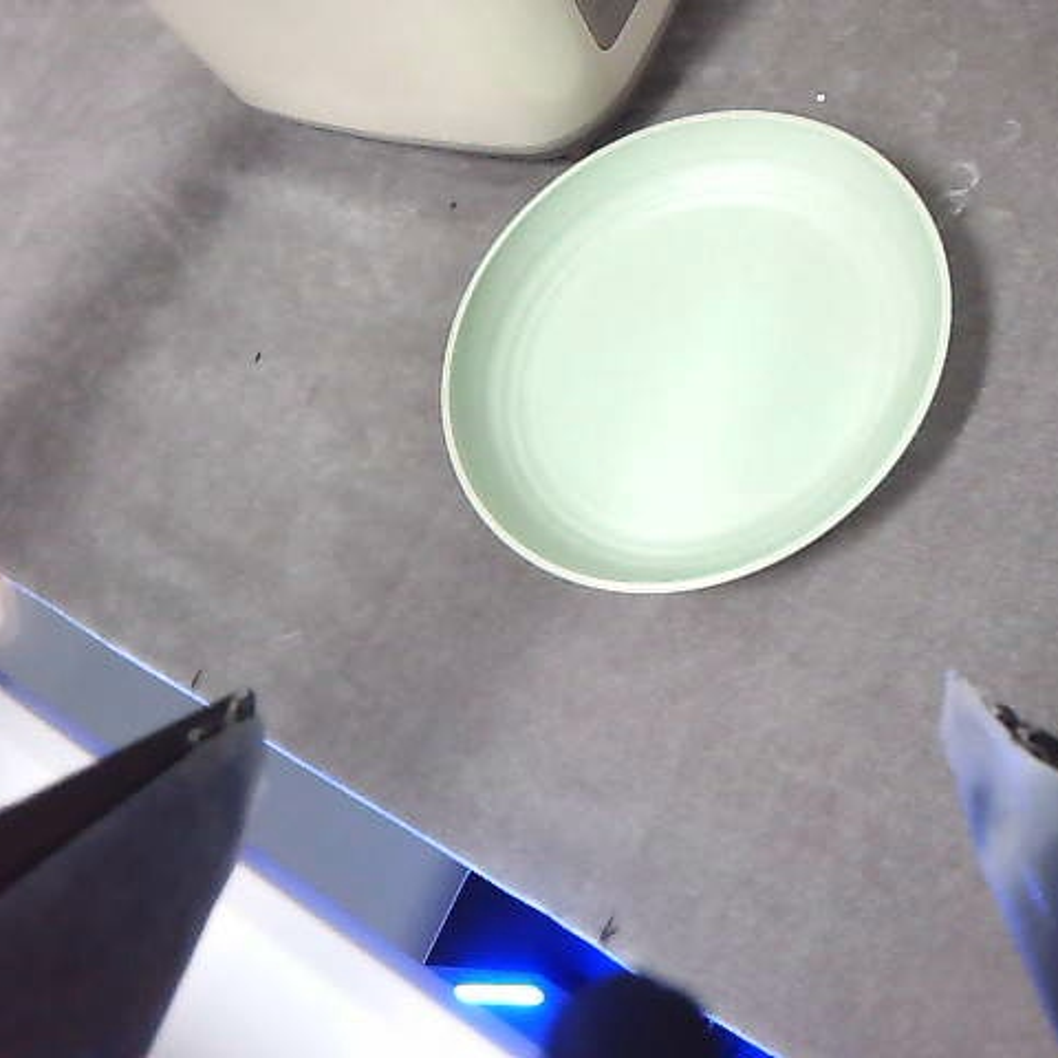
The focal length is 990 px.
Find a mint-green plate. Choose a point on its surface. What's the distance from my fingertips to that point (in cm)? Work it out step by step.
Where the fingertips would meet: pixel (614, 717), depth ≈ 13.4 cm
Mint-green plate: pixel (702, 331), depth ≈ 38.8 cm
Forward = object depth - fingertip depth = 38.8 - 13.4 = 25.4 cm
Right of the fingertips ≈ 3.4 cm
Down from the fingertips ≈ -10.2 cm
Distance = √(forward² + right² + down²) = √(25.4² + 3.4² + (-10.2)²) = 27.6 cm
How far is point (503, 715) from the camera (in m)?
0.377
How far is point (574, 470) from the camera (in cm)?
39.0
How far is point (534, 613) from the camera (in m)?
0.386
